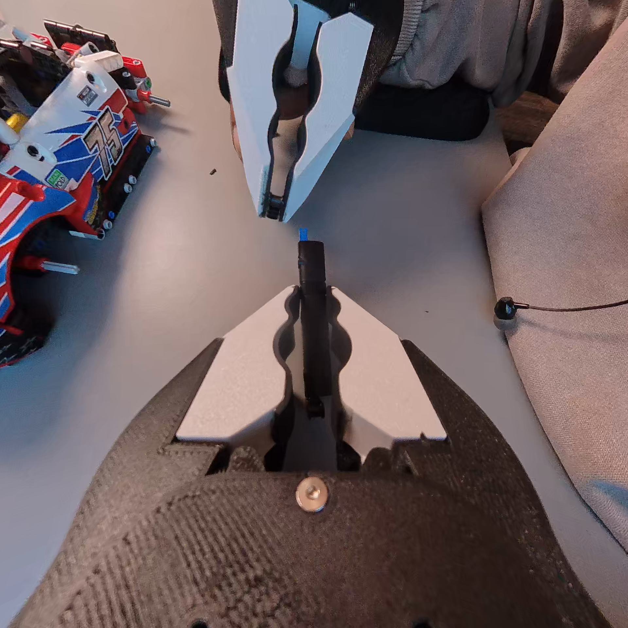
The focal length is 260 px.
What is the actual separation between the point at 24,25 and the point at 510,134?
470 mm

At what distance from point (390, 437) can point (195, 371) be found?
0.059m

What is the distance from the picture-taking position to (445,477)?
0.185 feet

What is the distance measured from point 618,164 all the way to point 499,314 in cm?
10.2

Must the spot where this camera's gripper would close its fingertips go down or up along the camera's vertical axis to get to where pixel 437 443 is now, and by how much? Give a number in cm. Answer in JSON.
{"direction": "down", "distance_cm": 4.6}

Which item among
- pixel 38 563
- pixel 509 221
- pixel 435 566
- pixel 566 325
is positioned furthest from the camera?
pixel 509 221

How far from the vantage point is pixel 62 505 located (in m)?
0.117

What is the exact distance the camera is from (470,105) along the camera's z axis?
0.254 meters

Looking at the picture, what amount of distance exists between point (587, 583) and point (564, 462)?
55 mm

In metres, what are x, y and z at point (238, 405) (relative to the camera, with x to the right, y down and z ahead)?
(-0.020, 0.025, 0.071)

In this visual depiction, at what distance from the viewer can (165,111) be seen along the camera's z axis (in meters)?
0.219

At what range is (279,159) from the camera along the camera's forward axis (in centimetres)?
21.7

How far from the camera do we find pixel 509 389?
169mm

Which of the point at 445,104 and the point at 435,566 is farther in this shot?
the point at 445,104

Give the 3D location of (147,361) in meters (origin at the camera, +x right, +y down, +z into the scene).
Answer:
(-0.092, 0.026, 0.145)

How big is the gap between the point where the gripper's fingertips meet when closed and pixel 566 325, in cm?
15.1

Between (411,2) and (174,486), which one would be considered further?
(411,2)

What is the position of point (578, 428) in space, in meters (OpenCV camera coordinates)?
(0.143, 0.062, 0.142)

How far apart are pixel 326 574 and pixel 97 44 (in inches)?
12.77

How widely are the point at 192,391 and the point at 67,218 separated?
148mm

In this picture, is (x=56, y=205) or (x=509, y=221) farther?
(x=509, y=221)

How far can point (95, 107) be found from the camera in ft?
0.517

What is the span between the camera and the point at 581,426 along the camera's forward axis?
141 millimetres

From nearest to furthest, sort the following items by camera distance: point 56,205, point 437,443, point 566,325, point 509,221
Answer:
point 437,443 → point 56,205 → point 566,325 → point 509,221

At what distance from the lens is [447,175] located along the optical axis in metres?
0.241

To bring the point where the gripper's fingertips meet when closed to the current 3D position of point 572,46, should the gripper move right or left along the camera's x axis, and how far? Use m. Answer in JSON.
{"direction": "right", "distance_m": 0.214}

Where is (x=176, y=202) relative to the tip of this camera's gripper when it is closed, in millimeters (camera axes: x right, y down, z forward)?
(-98, -64, 34)
